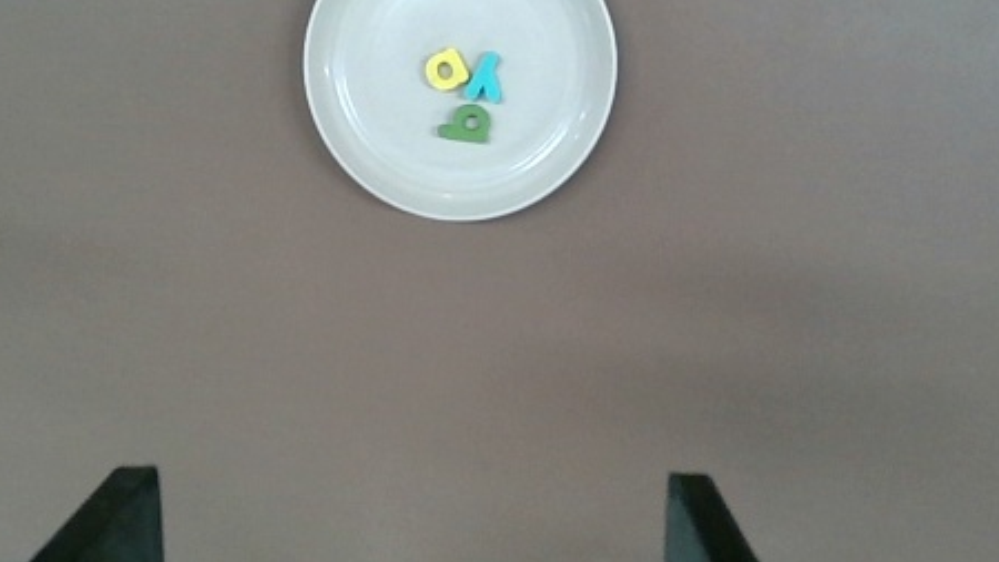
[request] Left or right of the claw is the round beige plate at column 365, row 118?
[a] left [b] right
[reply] a
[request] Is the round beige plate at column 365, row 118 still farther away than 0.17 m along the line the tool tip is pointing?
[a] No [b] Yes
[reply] b
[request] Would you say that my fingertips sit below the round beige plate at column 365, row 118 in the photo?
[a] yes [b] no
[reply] a
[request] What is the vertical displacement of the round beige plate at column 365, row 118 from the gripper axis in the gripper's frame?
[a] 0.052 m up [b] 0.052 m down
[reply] a
